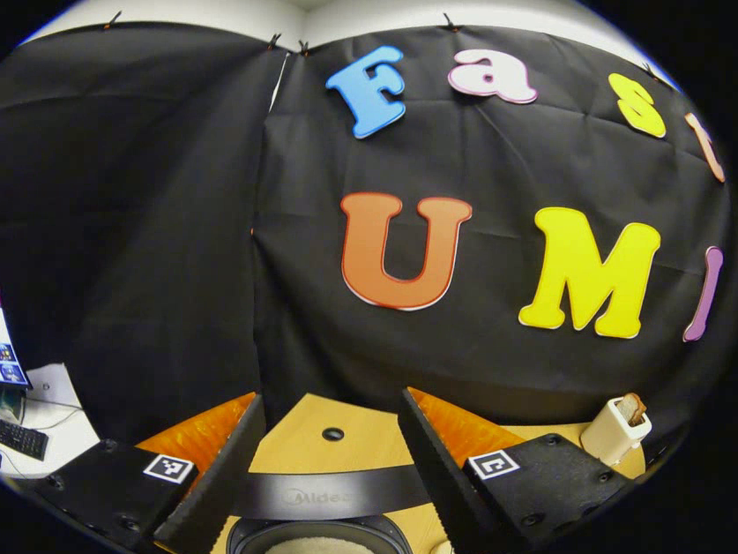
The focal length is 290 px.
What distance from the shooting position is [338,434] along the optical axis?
1.906 feet

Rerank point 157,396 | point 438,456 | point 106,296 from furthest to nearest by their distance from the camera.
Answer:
point 157,396
point 106,296
point 438,456

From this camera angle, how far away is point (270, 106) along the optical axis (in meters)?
0.709

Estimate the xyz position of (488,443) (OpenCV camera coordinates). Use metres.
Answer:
(0.049, 0.072, 0.083)

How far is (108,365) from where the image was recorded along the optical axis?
504 millimetres

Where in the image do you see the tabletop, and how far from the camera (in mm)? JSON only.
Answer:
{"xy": [310, 438], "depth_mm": 556}

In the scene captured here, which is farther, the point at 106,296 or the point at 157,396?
the point at 157,396

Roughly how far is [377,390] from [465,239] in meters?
0.476

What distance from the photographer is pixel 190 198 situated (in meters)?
0.609

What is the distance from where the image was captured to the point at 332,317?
686 mm

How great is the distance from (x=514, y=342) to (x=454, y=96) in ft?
2.129

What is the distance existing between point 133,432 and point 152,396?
215 mm

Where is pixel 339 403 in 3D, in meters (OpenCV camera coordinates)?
(-0.073, 0.405, 0.711)

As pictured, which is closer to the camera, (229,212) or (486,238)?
(486,238)

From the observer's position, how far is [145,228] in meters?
0.542

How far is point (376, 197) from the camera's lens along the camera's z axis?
0.635 metres

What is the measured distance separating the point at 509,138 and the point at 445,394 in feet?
2.248

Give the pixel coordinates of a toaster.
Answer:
(615, 429)

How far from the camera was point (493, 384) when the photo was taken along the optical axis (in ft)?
1.860

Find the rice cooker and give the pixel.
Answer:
[320, 540]
